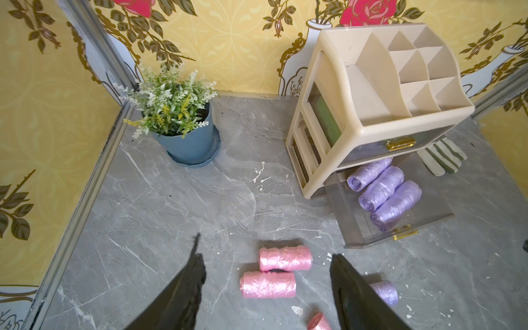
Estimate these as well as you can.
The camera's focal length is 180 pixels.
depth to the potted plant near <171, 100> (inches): 12.7
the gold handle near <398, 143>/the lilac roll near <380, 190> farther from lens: lilac roll
